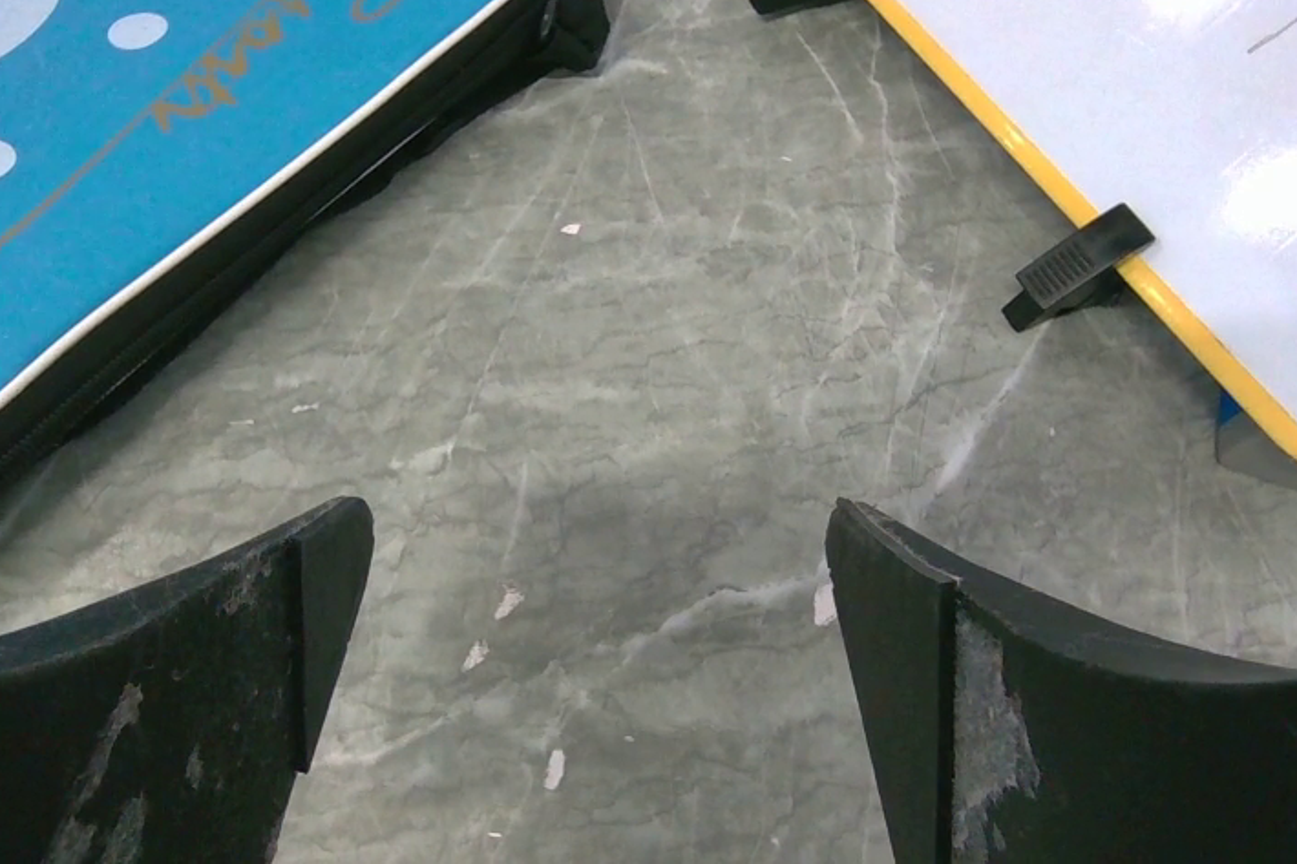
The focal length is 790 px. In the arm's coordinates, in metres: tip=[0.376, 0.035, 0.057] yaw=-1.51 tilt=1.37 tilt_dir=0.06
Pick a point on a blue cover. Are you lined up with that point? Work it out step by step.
Blue cover: pixel (70, 119)
Where the gripper would land if it went straight down: (609, 597)
Offset right in the picture ≈ -0.155 m
Offset up in the picture ≈ 0.127 m
Picture right, in the arm's axes = (cos(yaw), sin(yaw)) = (cos(-1.51), sin(-1.51)) = (0.061, -0.998)
Picture up, in the arm's axes = (-sin(yaw), cos(yaw)) = (0.998, 0.061)
Move = offset right · picture right + offset up · picture up = -0.155 · (0.061, -0.998) + 0.127 · (0.998, 0.061) = (0.117, 0.162) m
New position = tip + move = (0.376, 0.035) + (0.117, 0.162) = (0.493, 0.197) m
Length of the move = √(0.117² + 0.162²) = 0.200 m
Lined up (within 0.02 m)? 0.200 ≥ 0.02, so no
